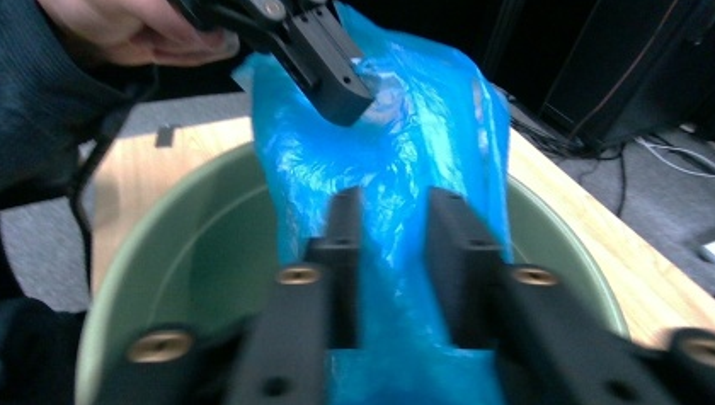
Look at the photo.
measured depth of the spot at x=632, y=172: 1552 millimeters
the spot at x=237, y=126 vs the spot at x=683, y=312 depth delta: 154 millimeters
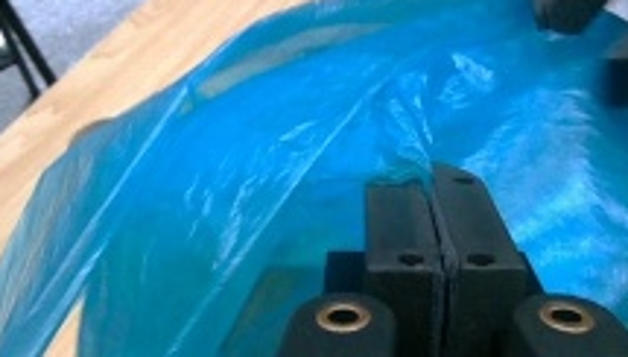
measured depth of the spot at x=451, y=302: 78 millimeters
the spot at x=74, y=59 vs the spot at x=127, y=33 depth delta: 1002 millimeters
